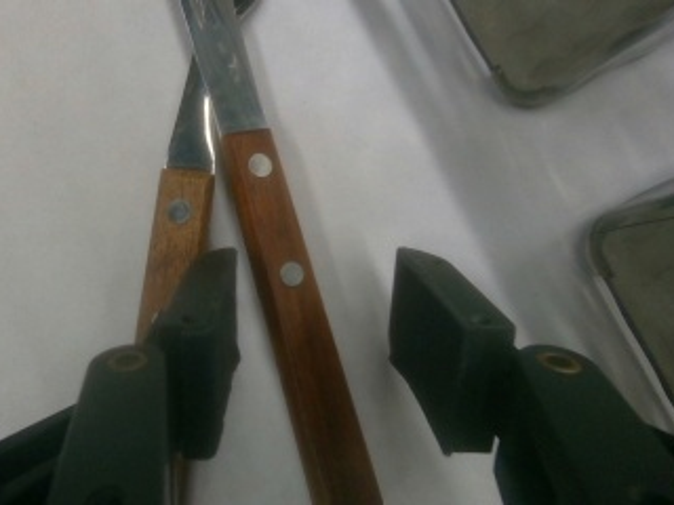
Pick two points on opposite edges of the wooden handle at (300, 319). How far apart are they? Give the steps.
Physical size ≈ 1.3 cm
Opposite edges: (269, 328), (322, 313)
Size in pixels = √((322 − 269)² + (328 − 313)²) = 55 px
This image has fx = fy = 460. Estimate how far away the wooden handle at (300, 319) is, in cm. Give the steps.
Depth = focal length × physical size / size in pixels = 460 × 1.3 / 55 = 10.9 cm
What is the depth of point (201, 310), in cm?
7.4
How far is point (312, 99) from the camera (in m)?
0.125
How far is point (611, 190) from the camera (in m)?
0.121
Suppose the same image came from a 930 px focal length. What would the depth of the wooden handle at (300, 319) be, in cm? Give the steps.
Depth = focal length × physical size / size in pixels = 930 × 1.3 / 55 = 22.0 cm
